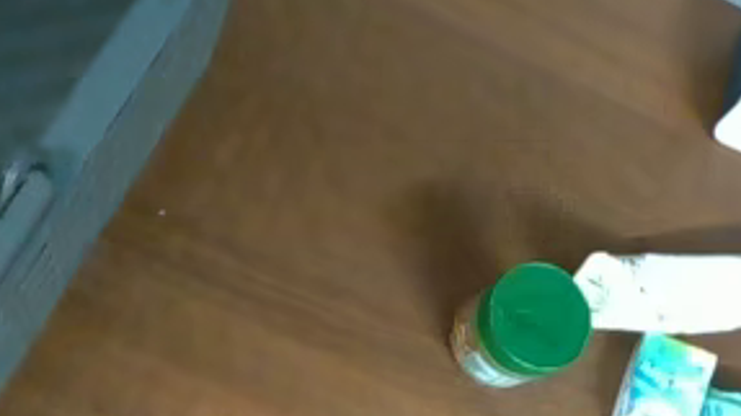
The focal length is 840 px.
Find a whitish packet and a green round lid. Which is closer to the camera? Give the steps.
Whitish packet: pixel (667, 370), depth ≈ 57.6 cm
Green round lid: pixel (530, 311), depth ≈ 50.5 cm
Compare the depths: 50.5 < 57.6
Closer: green round lid
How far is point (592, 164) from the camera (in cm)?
65.2
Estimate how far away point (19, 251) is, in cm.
28.0
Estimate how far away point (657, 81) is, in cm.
69.5
